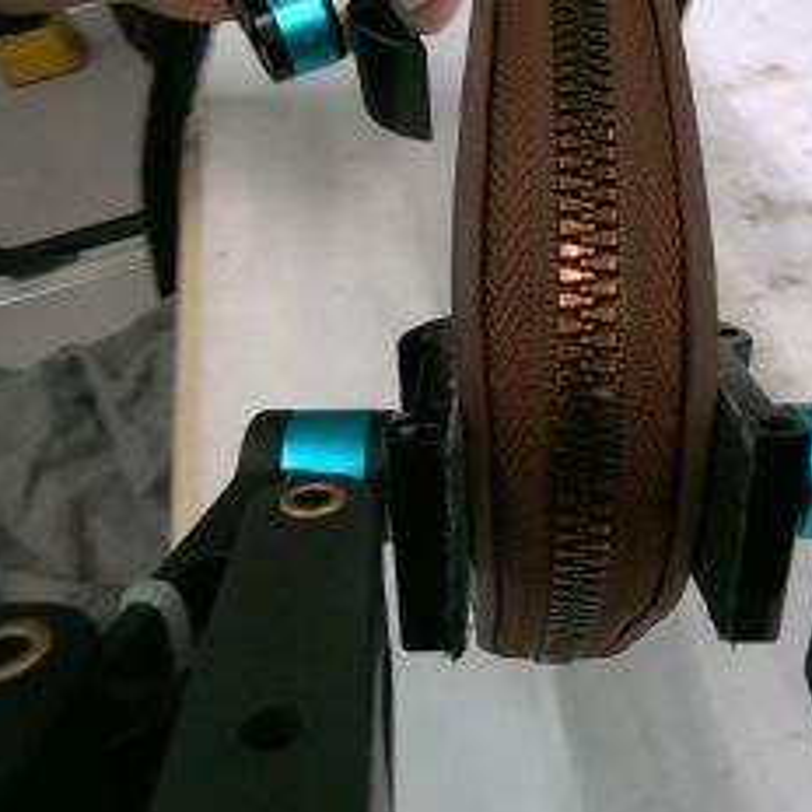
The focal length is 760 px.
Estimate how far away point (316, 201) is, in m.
0.269
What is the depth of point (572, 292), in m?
0.085
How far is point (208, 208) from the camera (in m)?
0.282
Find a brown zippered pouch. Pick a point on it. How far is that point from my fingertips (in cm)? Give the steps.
Where the fingertips would meet: at (566, 463), depth: about 11.2 cm
Brown zippered pouch: at (582, 260), depth: about 8.4 cm
Ahead = object depth - fingertip depth = 8.4 - 11.2 = -2.8 cm
Right of the fingertips: about 0.0 cm
Down from the fingertips: about -2.4 cm
Straight-line distance = sqrt(ahead^2 + right^2 + down^2) = sqrt((-2.8)^2 + 0.0^2 + (-2.4)^2) = 3.7 cm
